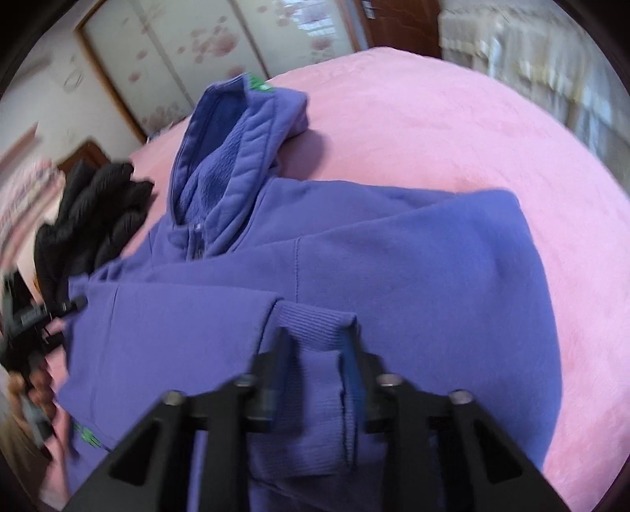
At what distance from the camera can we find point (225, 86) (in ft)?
0.693

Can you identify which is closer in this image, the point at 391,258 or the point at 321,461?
the point at 321,461

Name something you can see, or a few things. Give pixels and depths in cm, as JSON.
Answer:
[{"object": "purple hoodie", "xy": [354, 256], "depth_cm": 14.9}]

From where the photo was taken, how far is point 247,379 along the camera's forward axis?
80mm

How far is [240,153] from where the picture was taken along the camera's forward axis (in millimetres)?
197

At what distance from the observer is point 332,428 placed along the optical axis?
0.312 ft

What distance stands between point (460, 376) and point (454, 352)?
1.2 centimetres

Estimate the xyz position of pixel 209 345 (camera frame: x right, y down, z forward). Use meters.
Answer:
(-0.068, 0.049, 0.138)

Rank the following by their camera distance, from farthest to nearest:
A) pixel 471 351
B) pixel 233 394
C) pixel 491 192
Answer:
pixel 491 192 → pixel 471 351 → pixel 233 394

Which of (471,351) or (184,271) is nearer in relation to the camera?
(471,351)

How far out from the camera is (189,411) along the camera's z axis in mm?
64

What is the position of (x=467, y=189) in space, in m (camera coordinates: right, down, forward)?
(0.123, -0.065, 0.158)

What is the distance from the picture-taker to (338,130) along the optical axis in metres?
0.279

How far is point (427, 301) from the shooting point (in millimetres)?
116

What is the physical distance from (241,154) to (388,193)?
0.135m

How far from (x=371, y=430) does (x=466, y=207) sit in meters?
0.137

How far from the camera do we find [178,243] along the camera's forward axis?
230mm
